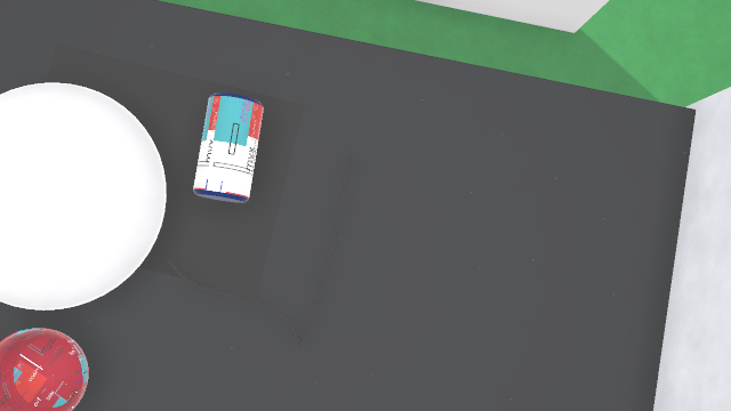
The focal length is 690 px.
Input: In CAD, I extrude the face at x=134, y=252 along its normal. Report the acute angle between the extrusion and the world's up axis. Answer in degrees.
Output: 31
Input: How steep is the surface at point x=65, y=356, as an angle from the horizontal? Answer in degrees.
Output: 0
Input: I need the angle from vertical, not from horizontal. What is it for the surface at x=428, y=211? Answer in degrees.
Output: 90
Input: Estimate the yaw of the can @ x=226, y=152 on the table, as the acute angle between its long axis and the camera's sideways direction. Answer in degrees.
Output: 82
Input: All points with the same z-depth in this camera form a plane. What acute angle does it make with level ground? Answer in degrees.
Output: 6
